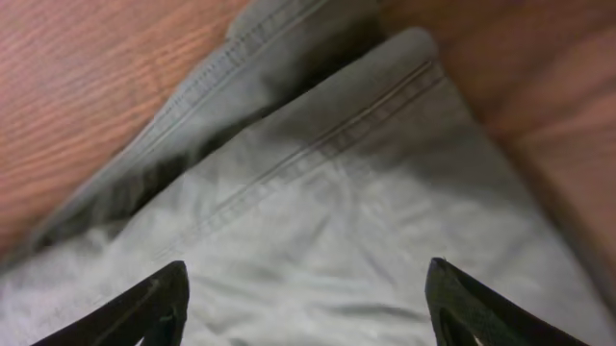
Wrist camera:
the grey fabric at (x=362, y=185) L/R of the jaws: Right
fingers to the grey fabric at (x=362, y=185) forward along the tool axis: 6cm
